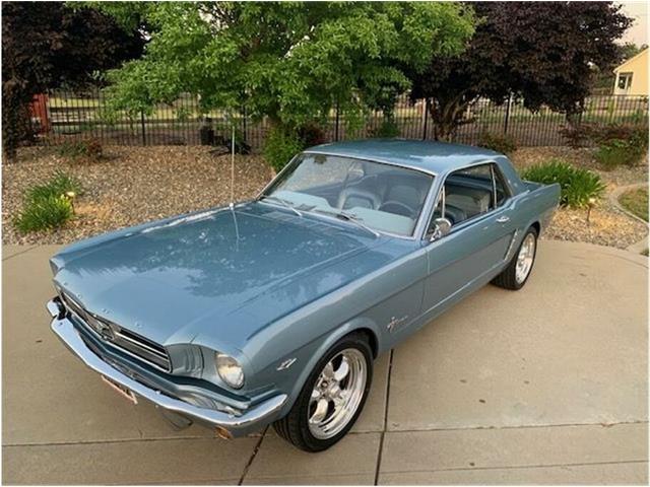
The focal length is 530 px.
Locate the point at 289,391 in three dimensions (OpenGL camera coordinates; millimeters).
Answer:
(-164, -692, -2477)

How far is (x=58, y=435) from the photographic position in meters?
2.95

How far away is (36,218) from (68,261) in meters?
3.63

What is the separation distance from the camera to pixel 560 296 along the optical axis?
16.3 feet

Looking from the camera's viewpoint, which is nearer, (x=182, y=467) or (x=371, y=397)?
(x=182, y=467)

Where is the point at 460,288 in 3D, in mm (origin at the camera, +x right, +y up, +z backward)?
(999, -333, -3898)

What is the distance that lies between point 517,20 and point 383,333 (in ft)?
29.2

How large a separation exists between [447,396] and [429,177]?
148 centimetres

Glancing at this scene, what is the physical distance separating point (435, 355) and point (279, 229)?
4.83 ft

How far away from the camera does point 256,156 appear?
11367mm

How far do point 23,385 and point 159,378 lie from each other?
1512 millimetres

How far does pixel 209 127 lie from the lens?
12.4 metres

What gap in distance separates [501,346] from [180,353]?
261cm

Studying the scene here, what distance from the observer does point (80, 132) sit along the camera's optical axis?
1425cm

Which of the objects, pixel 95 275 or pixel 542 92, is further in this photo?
pixel 542 92

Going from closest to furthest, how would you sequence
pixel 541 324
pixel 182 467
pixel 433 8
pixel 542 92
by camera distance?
1. pixel 182 467
2. pixel 541 324
3. pixel 433 8
4. pixel 542 92

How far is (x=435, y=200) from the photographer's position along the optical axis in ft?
11.7

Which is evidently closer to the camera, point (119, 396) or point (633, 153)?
point (119, 396)

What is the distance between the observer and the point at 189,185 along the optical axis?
8758 mm

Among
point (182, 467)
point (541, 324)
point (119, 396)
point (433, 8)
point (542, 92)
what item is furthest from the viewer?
point (542, 92)

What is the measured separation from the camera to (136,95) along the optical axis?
6688 mm

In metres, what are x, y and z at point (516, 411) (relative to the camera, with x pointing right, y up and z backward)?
(1.17, -1.03, -3.23)

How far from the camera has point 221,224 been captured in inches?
147
